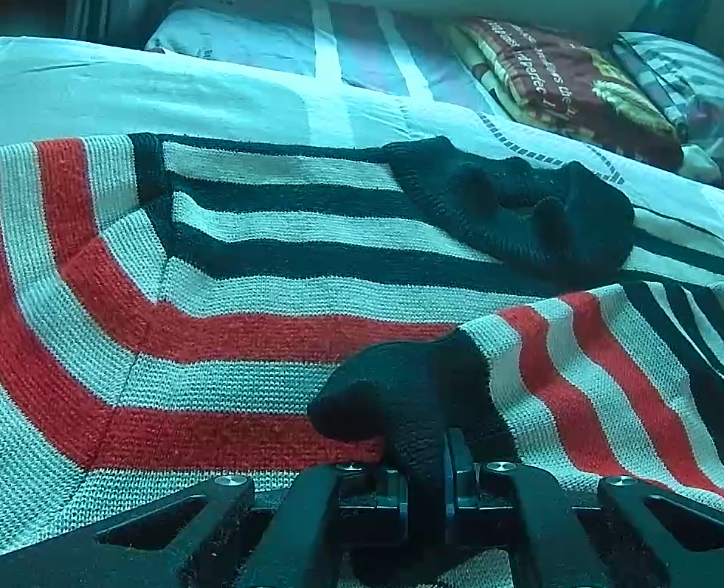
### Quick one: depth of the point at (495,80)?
123.5 cm, roughly.

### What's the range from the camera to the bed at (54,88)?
Depth: 24.6 cm.

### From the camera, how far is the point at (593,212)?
Close to 28.1 cm.

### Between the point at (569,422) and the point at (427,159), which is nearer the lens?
The point at (569,422) is in front.

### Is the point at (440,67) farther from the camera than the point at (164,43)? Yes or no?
Yes

